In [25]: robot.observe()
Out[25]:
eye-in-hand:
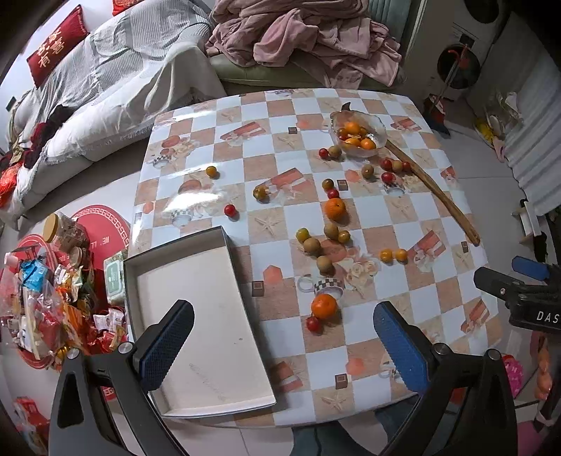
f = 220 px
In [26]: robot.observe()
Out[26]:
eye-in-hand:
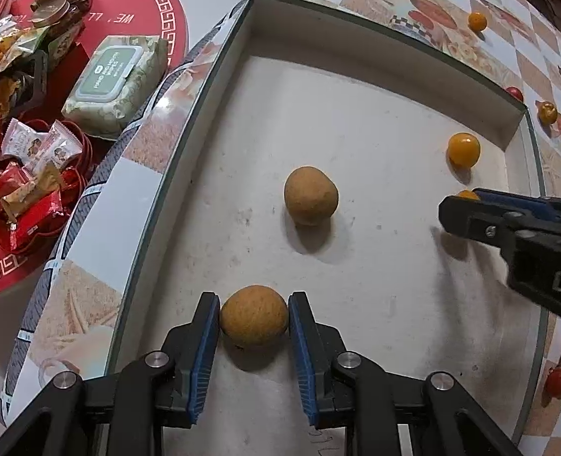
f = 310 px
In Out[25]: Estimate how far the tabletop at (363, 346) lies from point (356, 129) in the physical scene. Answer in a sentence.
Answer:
I get 0.424 m.
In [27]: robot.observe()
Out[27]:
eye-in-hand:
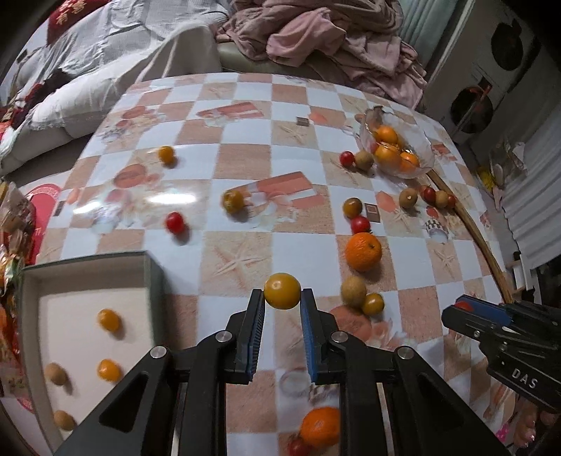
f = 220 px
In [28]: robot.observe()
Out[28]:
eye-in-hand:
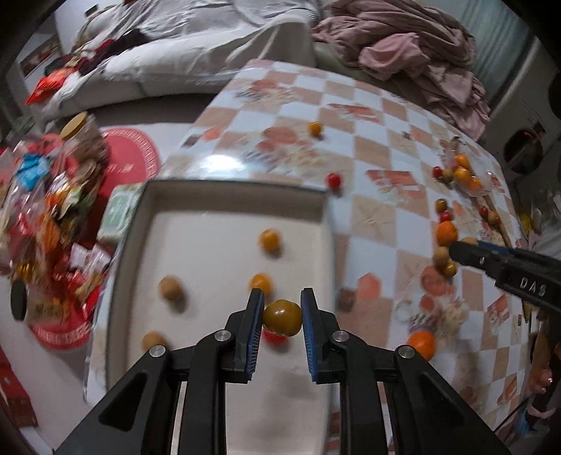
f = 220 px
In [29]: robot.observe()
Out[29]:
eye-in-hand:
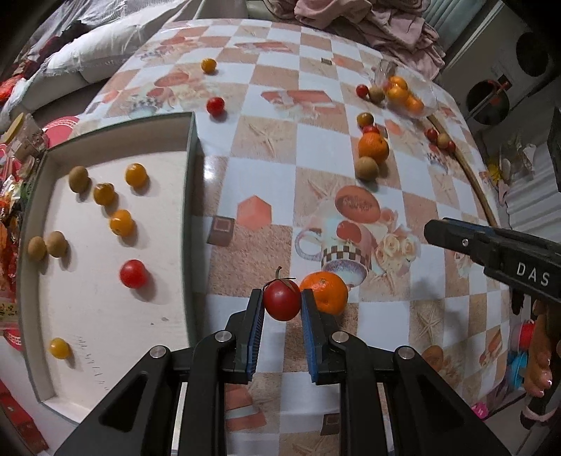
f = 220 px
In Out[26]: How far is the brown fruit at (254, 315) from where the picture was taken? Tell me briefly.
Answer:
About 0.109 m from the camera.
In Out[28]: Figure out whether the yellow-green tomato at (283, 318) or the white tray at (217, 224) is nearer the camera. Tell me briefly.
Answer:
Going with the yellow-green tomato.
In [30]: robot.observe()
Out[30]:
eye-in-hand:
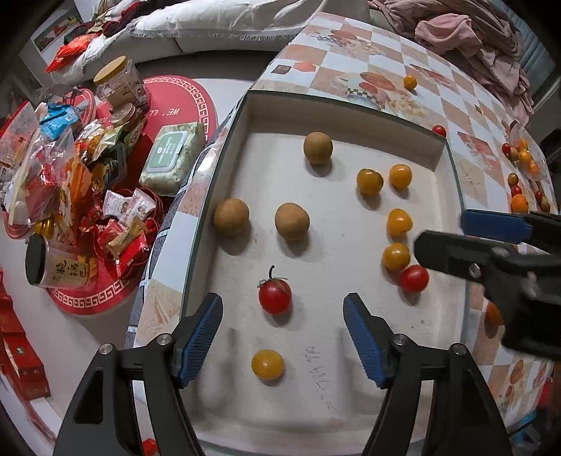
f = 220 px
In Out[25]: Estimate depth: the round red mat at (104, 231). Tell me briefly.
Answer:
Somewhere near 0.589 m.
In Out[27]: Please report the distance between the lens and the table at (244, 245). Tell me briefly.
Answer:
Approximately 0.200 m.
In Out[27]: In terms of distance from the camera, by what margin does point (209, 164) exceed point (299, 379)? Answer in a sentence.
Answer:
The gap is 0.080 m.
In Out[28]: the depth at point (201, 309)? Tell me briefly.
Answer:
About 0.189 m.
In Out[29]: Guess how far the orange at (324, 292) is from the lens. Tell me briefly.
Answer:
About 0.148 m from the camera.
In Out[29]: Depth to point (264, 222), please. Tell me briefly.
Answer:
0.183 m or so.
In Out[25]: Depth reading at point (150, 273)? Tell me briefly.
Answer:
0.342 m from the camera.
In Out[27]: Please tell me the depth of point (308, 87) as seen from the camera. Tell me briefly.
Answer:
About 0.340 m.
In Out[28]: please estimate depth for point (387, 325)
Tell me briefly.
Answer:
Approximately 0.205 m.
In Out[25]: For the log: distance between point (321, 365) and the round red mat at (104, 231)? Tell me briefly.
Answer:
Just about 0.795 m.
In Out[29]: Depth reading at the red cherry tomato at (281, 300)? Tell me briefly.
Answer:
Close to 0.110 m.
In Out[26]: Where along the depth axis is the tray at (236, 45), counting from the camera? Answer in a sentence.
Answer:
It's roughly 0.145 m from the lens.
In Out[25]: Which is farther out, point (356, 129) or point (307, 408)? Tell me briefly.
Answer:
Probably point (356, 129).
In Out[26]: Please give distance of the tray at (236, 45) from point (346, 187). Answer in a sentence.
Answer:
I get 0.097 m.
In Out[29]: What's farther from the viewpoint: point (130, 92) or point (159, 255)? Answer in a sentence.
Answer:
I'd go with point (130, 92).
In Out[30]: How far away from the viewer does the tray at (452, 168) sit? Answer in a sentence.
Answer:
I'd estimate 0.153 m.
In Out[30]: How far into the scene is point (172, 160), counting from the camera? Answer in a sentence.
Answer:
I'd estimate 0.331 m.
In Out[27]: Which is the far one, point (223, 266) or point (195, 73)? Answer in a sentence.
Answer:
Point (195, 73) sits farther back.
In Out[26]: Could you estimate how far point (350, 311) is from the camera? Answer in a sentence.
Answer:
It's about 0.138 m away.
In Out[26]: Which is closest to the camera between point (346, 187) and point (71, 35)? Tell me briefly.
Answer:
Going with point (346, 187).
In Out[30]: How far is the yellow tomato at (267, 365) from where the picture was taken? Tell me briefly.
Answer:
Roughly 0.120 m from the viewpoint.
